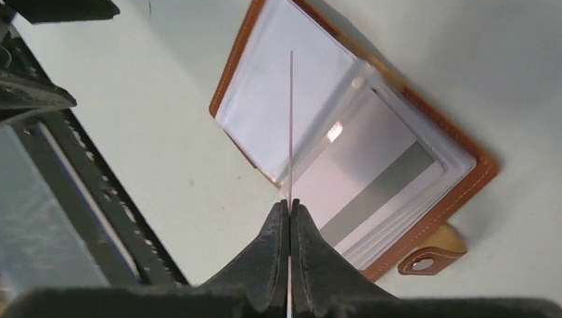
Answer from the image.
Distance of the spot at pixel (462, 19) from the lens? [inches]
That's 7 inches.
Which one is deeper in the image, the spot at pixel (178, 168) or the spot at pixel (57, 190)?
The spot at pixel (57, 190) is further.
how far away is the spot at pixel (420, 138) from the camera in this shot
[inches]
Roughly 7 inches from the viewpoint.
What distance is the spot at pixel (489, 183) from the camera at? [inches]
About 7 inches from the camera.
